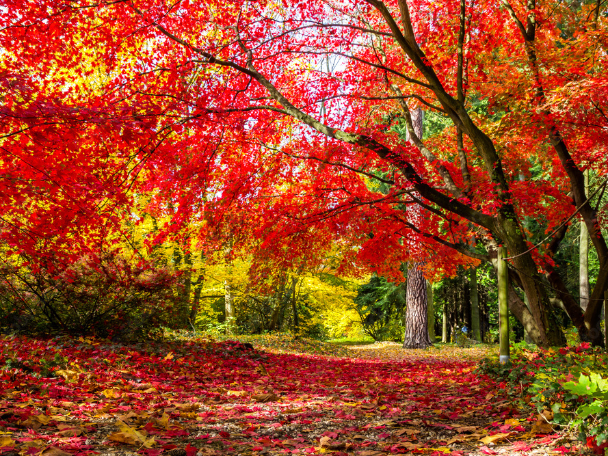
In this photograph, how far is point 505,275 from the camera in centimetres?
547

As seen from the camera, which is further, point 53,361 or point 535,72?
point 535,72

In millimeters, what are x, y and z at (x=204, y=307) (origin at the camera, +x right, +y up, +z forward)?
(-4162, -3354, 17896)

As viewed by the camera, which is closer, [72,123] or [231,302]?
[72,123]

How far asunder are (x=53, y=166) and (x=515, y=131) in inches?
276

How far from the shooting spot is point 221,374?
671 cm

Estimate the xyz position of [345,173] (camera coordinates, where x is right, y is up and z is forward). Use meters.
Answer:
(0.78, 1.04, 8.25)

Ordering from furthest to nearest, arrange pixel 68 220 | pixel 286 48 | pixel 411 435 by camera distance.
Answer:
pixel 286 48
pixel 68 220
pixel 411 435

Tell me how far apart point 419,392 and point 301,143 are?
208 inches

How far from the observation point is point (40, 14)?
580 centimetres

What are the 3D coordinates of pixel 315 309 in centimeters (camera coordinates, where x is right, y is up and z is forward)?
(56, -397, 2094)

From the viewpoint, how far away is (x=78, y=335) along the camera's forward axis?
302 inches

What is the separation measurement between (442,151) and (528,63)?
2.62 meters

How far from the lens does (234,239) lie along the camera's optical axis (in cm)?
814

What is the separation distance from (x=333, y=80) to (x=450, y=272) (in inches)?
202

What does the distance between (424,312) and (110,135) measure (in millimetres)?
11523

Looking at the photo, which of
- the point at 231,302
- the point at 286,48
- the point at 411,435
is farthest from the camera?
the point at 231,302

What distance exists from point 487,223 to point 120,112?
200 inches

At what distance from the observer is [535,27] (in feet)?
24.3

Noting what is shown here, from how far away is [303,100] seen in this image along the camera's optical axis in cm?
892

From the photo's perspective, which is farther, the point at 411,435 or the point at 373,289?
the point at 373,289

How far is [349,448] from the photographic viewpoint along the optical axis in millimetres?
2963

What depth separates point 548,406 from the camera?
3.26 meters
